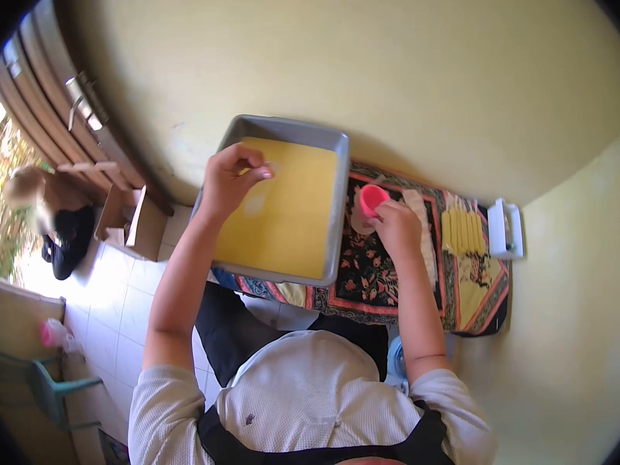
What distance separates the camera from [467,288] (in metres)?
0.61

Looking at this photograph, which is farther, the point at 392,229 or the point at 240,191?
the point at 392,229

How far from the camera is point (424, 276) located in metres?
0.43

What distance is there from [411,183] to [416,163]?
69mm

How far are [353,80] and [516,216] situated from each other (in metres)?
0.76

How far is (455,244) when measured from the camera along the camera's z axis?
634mm

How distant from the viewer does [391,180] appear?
2.271ft

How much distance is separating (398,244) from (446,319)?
1.102ft

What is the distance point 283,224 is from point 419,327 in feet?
1.24

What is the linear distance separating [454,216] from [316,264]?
48.0 centimetres

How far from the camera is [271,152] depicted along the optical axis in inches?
24.08

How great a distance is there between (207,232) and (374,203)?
1.140 ft

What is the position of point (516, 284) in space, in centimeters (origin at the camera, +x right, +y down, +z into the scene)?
(76.8, 19.2, 62.1)

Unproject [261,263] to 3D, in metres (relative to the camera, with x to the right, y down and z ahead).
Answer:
(-0.111, 0.070, 0.534)

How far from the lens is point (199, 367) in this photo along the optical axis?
95.6 cm

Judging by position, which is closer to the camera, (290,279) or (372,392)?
(372,392)

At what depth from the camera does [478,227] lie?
0.66 m

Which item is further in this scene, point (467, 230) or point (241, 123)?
point (467, 230)

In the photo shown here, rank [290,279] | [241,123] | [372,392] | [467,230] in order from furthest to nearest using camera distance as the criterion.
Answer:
1. [467,230]
2. [241,123]
3. [290,279]
4. [372,392]

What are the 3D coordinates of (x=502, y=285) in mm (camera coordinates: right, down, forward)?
(692, 190, 636)

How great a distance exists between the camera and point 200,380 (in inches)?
37.76

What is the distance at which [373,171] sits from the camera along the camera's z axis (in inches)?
27.02

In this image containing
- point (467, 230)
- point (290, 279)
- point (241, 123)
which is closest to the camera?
point (290, 279)
